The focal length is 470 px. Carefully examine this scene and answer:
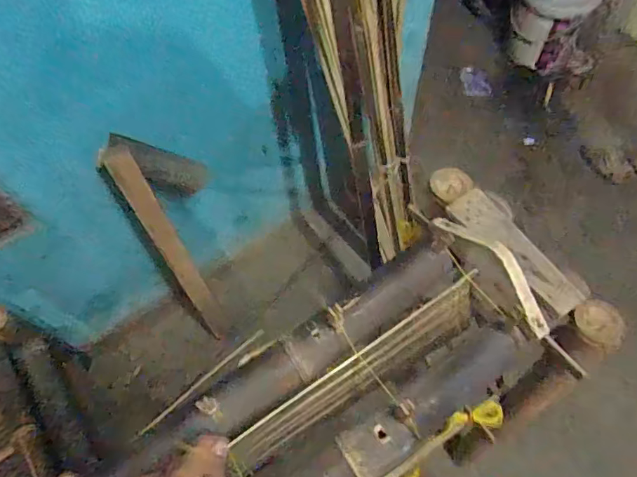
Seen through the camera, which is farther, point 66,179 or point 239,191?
point 239,191

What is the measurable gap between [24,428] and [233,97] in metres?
0.909

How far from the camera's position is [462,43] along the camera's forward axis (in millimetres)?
2181

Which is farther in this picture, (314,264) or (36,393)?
(314,264)

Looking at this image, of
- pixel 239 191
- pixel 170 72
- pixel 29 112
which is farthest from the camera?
pixel 239 191

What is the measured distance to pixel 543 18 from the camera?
1.826 m

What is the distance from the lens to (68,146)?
1.035 meters

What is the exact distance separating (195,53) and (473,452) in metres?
1.163

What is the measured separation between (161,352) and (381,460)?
111.7 centimetres

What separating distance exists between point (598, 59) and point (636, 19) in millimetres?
166

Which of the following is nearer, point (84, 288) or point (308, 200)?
point (84, 288)

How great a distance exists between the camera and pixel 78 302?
1287mm

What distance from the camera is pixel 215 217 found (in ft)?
4.816

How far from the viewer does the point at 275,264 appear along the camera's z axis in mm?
1630

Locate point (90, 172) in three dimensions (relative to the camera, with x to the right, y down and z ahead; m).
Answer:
(-0.543, -0.158, 1.116)

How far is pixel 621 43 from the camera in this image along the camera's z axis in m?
1.762

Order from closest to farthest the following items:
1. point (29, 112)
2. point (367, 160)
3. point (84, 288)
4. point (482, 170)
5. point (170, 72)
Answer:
point (29, 112) < point (170, 72) < point (367, 160) < point (84, 288) < point (482, 170)

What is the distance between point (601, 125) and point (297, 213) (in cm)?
118.9

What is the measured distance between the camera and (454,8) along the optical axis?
215.0 cm

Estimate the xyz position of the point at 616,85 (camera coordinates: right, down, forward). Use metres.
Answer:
(1.134, -0.584, 1.788)

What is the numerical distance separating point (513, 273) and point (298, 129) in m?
0.940

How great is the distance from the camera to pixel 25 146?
3.166 ft

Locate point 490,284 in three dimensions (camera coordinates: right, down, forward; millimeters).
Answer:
(216, 58, 589)
